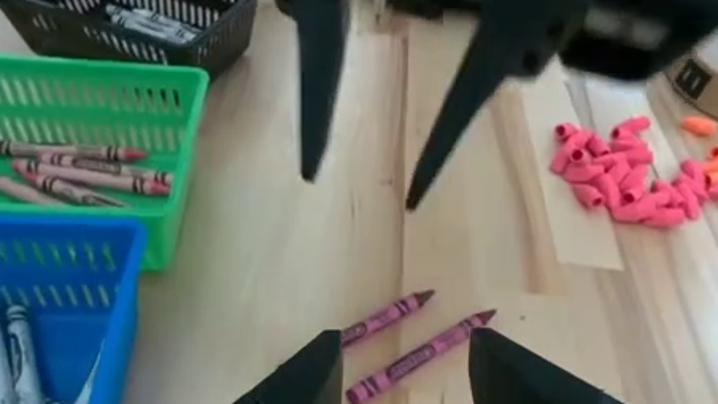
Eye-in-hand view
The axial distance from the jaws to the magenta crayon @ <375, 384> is 108 mm.
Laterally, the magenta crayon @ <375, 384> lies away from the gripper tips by 6 mm left.
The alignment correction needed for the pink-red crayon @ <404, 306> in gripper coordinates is 10 mm right and 62 mm down.
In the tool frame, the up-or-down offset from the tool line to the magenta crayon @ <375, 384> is 83 mm down.
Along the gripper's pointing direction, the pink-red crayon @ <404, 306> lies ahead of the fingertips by 148 mm.
